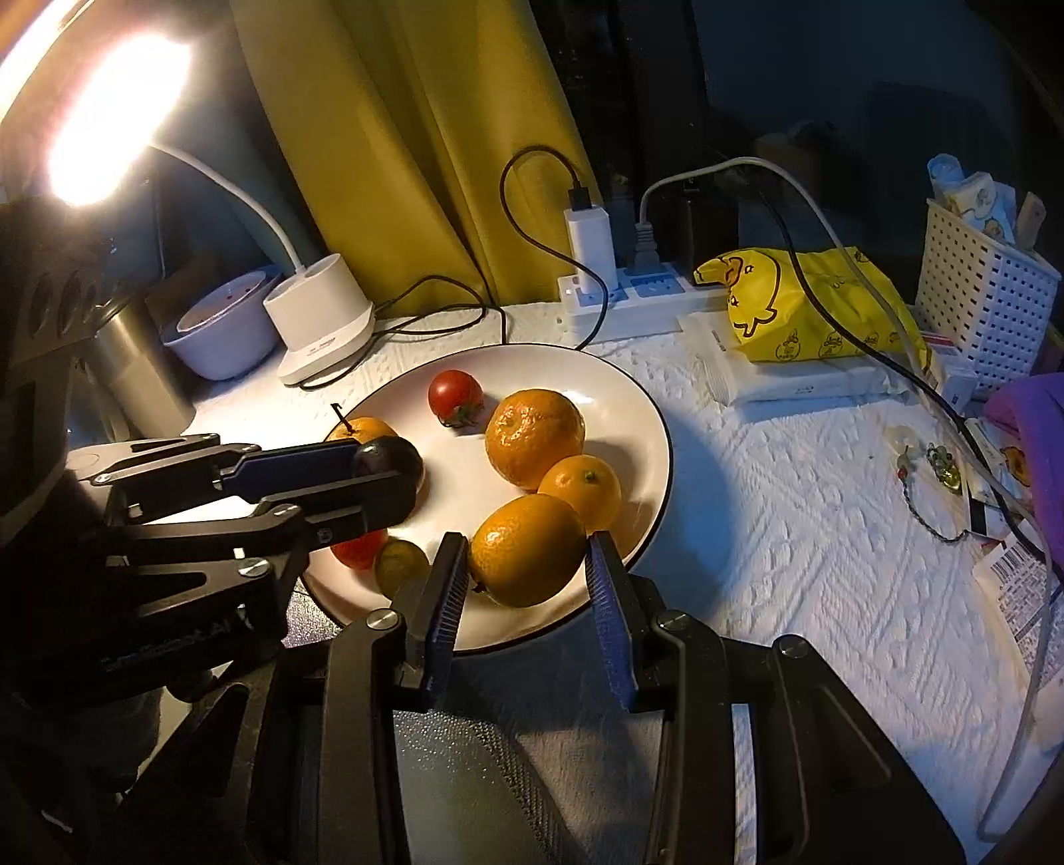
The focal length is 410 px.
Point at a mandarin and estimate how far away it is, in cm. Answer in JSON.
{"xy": [532, 437], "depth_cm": 16.4}
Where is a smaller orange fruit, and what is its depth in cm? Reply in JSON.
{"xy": [579, 488], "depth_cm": 14.1}
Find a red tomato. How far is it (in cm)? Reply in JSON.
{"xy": [455, 393], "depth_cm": 21.6}
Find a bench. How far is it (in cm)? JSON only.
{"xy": [798, 532], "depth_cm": 14.4}
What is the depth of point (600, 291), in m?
0.273
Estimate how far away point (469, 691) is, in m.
0.128
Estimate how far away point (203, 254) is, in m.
0.368
